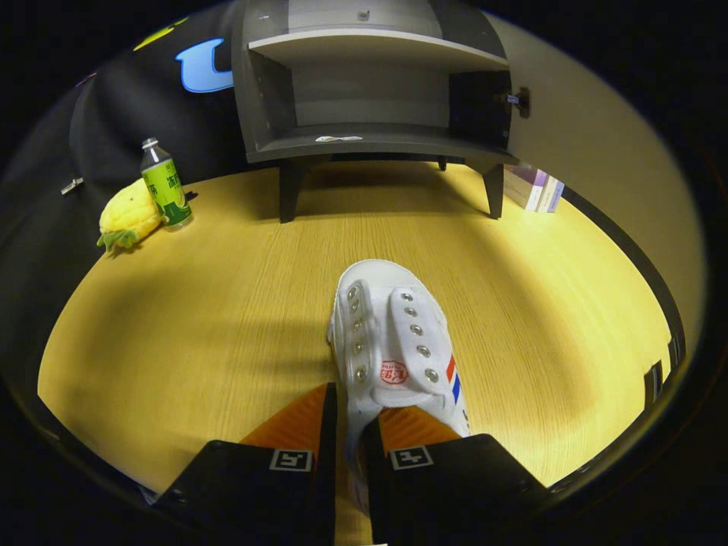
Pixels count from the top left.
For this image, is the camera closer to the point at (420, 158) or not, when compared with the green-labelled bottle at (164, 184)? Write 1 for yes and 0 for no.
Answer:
0
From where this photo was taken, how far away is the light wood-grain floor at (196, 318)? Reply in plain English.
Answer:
The camera is 20.8 cm from the light wood-grain floor at (196, 318).
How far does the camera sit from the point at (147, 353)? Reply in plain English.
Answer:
Around 17.1 cm.
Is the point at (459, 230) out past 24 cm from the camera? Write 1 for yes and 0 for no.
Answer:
1
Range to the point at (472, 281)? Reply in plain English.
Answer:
I'd estimate 25.3 cm.
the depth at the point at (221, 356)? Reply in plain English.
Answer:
I'd say 18.3 cm.
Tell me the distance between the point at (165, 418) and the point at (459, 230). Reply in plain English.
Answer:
roughly 42.0 cm
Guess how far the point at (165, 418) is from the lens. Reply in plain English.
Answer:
It's about 12.7 cm away.
